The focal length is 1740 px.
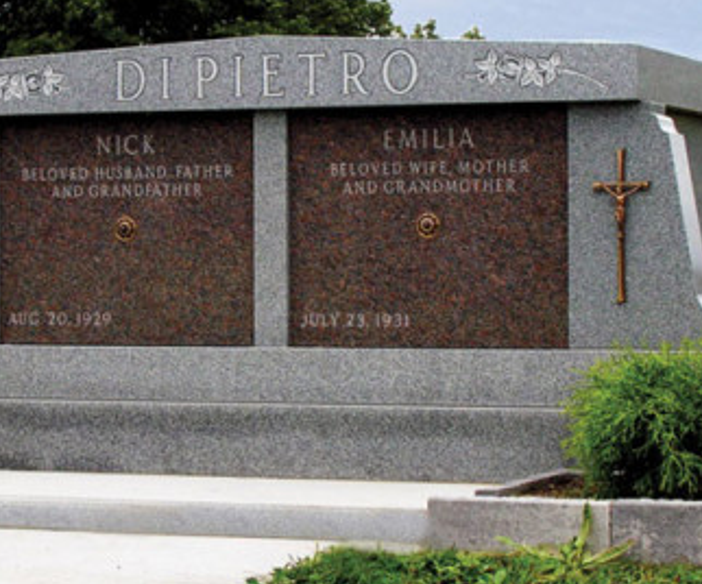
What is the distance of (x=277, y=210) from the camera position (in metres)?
9.71

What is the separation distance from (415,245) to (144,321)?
5.42 feet

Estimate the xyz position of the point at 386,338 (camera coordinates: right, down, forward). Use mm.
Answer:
(196, 257, 9578)

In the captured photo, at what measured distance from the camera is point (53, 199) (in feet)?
33.3

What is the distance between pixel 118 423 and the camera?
9655mm

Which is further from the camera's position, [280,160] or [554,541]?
[280,160]

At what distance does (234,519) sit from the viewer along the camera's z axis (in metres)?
8.16

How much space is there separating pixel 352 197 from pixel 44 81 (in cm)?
195

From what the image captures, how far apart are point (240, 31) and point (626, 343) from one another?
2630cm

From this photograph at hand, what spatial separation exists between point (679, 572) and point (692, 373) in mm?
947

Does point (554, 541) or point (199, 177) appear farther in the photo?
point (199, 177)

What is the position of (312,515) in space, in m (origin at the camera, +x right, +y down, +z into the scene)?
(-0.18, 1.03, 8.03)

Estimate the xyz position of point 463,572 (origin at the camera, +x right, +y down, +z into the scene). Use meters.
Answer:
(0.44, 1.10, 6.88)

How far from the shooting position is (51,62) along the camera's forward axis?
10026 millimetres

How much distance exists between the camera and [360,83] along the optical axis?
9.47 meters

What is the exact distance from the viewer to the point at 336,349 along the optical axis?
9.55 meters

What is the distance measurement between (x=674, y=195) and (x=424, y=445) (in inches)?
72.8

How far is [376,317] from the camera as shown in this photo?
958cm

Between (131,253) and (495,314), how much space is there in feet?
7.08

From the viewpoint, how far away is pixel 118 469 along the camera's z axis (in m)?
9.67
